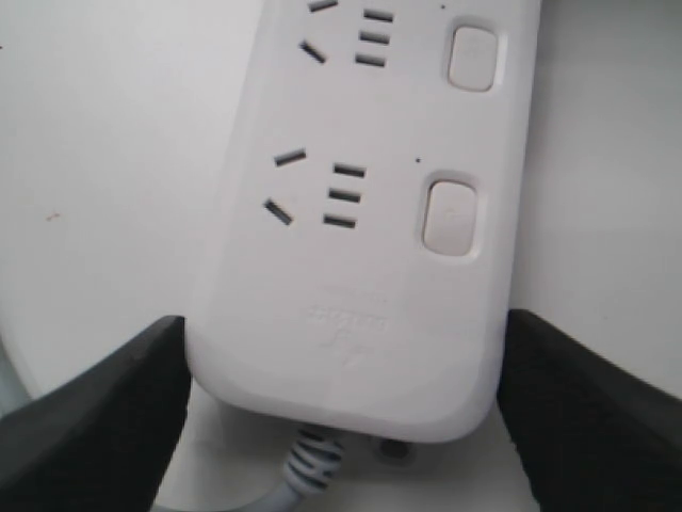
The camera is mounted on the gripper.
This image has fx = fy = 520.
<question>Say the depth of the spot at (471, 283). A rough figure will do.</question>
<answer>0.11 metres</answer>
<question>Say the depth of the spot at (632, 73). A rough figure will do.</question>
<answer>0.17 metres</answer>
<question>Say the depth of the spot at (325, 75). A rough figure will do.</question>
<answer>0.12 metres</answer>
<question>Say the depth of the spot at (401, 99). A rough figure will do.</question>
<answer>0.12 metres</answer>
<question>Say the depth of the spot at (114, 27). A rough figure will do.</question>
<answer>0.16 metres</answer>
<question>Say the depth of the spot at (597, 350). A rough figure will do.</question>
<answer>0.15 metres</answer>
